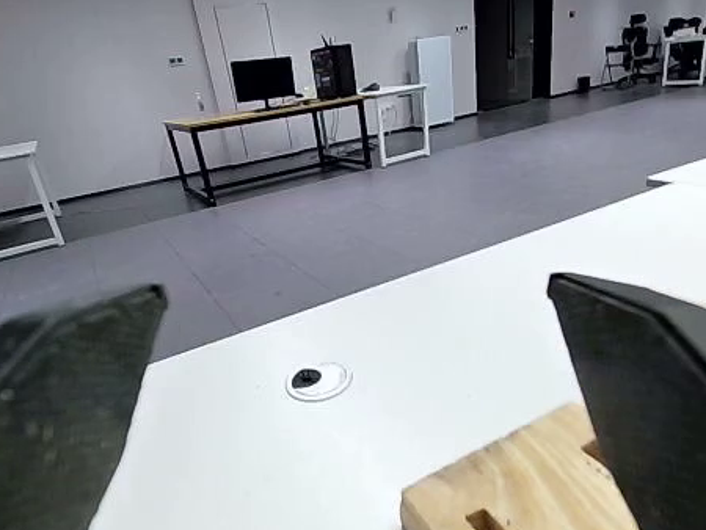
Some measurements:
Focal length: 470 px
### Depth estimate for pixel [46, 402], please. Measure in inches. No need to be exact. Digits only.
2

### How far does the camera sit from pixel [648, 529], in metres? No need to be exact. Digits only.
0.07

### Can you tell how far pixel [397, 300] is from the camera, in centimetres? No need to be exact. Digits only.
56

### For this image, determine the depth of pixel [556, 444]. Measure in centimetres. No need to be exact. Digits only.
29

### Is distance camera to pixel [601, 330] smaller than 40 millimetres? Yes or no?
No.

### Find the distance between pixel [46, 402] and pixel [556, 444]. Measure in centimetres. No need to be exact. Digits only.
29

